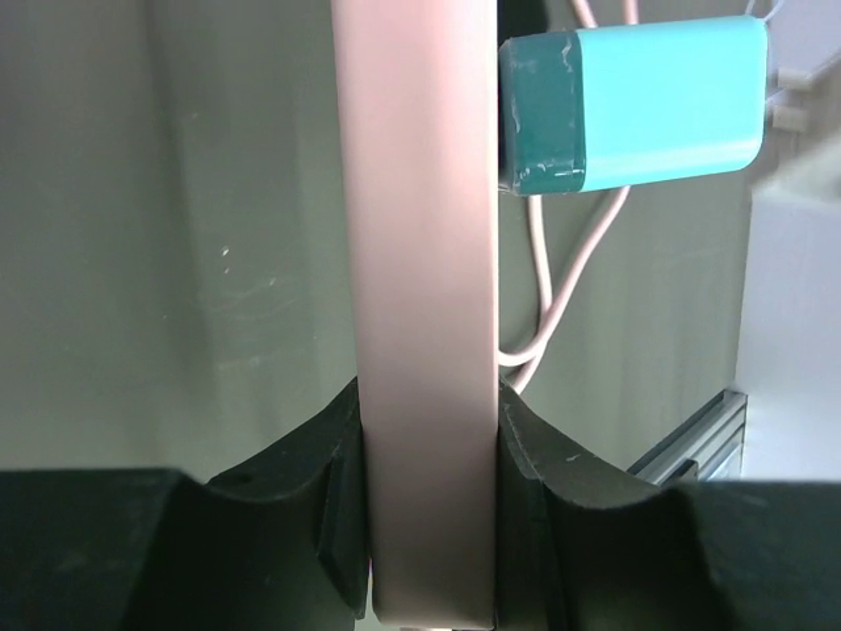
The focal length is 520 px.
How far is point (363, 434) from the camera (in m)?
0.105
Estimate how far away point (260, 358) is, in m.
0.194
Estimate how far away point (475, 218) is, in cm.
8.7
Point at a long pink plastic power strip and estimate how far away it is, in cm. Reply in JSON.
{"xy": [421, 263], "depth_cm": 9.0}
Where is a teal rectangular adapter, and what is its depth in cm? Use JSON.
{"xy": [644, 99], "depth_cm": 8.4}
